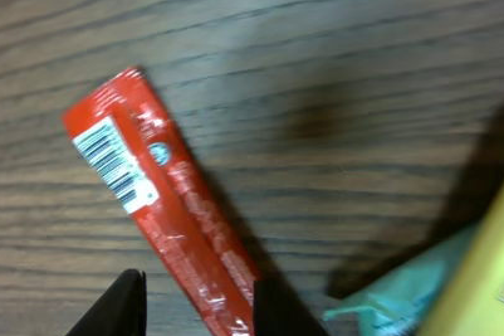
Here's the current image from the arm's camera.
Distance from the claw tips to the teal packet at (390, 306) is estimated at 6cm.
